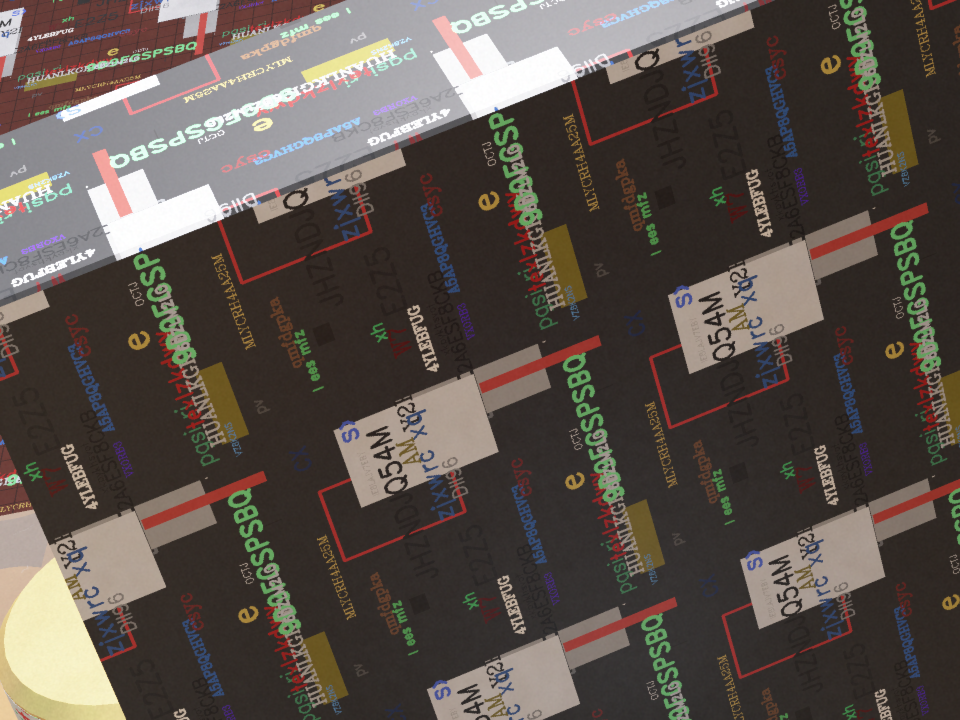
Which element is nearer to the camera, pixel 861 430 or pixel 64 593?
pixel 861 430

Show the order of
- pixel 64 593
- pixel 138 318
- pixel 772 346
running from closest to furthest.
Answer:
pixel 138 318 → pixel 772 346 → pixel 64 593

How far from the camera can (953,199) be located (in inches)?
23.01

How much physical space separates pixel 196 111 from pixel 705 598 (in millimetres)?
135

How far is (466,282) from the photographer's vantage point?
0.56m

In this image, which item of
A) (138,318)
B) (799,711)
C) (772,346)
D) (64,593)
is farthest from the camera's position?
(64,593)

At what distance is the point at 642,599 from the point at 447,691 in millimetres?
40

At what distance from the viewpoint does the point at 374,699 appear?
60.5cm

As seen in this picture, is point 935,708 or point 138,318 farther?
point 935,708

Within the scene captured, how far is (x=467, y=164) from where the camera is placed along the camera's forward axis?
55.0cm

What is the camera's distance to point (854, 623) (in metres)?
0.63

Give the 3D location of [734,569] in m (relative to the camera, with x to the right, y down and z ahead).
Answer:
(0.048, 0.039, 0.615)

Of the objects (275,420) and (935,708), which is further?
(935,708)

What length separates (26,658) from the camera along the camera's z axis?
89.3 cm

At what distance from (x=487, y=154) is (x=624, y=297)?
4.1 centimetres

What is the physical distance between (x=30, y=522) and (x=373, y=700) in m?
0.41

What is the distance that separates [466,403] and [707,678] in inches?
3.42

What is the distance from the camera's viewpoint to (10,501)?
8.182 ft

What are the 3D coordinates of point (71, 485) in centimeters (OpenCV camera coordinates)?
(-6.9, 2.1, 56.0)

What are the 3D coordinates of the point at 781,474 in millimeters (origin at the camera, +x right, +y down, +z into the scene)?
(56, 21, 606)

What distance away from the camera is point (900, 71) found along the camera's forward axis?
566mm

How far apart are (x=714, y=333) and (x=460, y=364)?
47mm

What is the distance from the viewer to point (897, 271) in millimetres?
589
